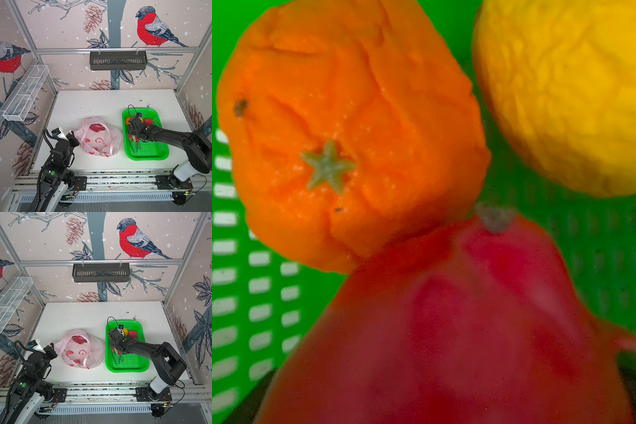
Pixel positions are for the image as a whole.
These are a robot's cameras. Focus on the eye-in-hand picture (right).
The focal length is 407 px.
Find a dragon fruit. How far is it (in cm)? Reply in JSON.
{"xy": [439, 334], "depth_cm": 6.3}
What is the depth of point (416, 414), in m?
0.057
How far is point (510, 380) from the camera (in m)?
0.060
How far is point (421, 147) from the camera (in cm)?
8.6
